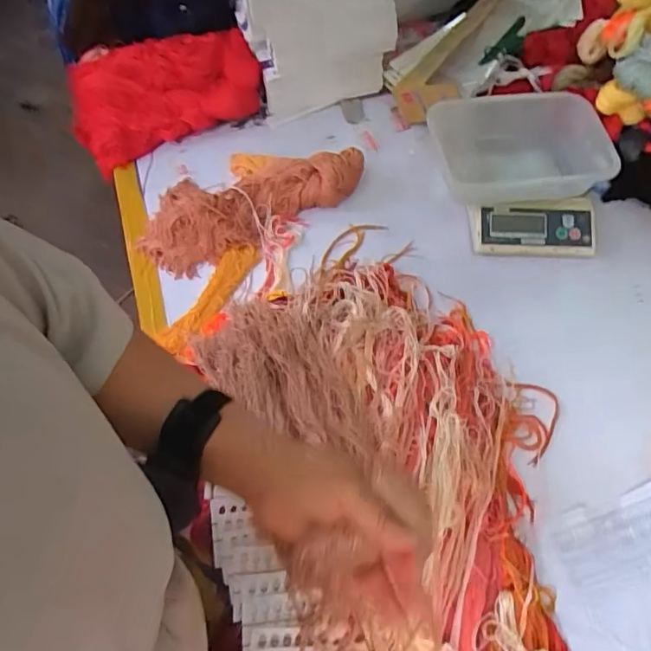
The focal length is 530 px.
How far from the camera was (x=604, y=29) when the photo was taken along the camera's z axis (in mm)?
906

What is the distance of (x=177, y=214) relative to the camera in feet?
2.907

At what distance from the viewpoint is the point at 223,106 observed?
1.054 m

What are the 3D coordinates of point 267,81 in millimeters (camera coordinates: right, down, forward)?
(-112, -474, 1030)

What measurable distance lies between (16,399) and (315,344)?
1.709 ft

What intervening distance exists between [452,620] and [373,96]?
948 millimetres

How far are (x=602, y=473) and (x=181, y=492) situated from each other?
590 millimetres

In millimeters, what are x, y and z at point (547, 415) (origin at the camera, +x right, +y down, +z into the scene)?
(321, 130, 766)

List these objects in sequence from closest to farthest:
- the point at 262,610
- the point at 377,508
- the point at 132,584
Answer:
the point at 132,584
the point at 377,508
the point at 262,610

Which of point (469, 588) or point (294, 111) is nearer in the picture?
point (469, 588)

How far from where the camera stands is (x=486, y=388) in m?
0.771

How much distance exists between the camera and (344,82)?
105.6cm

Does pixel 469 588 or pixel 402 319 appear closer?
pixel 469 588

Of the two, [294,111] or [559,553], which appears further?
[294,111]

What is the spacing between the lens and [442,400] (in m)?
0.722

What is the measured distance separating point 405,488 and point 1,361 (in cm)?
27.6

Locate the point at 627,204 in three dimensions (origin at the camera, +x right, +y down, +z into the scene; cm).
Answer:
(54.6, -21.9, 95.8)

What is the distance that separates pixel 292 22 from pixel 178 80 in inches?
10.26

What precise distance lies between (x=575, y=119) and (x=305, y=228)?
0.466m

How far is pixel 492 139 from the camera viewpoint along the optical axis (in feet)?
2.960

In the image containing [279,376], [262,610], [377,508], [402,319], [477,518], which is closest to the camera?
[377,508]

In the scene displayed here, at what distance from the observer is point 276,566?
0.598 m

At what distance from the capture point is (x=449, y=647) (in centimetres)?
56.5
